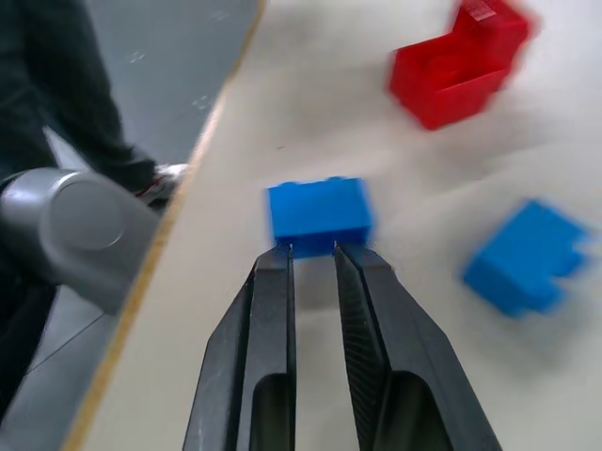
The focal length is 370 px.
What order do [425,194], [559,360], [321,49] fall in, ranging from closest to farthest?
[559,360] < [425,194] < [321,49]

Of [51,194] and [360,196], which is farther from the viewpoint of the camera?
[51,194]

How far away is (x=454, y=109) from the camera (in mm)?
151

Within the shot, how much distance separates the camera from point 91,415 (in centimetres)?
9.8

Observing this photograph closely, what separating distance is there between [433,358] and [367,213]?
0.054 meters

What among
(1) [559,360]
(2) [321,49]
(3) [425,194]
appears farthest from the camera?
(2) [321,49]

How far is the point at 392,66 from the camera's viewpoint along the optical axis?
15.4cm

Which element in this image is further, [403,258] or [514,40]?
[514,40]

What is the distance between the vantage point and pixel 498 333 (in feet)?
0.352

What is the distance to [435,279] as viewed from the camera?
0.117m

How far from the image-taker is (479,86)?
14.5cm

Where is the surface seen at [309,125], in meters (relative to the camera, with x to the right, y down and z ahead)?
(0.006, -0.043, 0.162)

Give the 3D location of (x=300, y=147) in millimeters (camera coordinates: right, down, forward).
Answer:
(2, -31, 154)

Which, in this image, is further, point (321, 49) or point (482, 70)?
point (321, 49)

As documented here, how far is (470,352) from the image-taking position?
104 mm

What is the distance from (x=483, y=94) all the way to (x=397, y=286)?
0.113 metres

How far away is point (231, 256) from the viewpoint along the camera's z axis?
124 millimetres

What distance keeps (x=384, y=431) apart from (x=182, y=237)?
0.090 metres

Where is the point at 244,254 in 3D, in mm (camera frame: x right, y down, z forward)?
(-17, 10, 125)

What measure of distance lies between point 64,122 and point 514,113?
902mm

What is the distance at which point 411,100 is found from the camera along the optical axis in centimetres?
15.4

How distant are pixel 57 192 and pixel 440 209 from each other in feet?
0.854
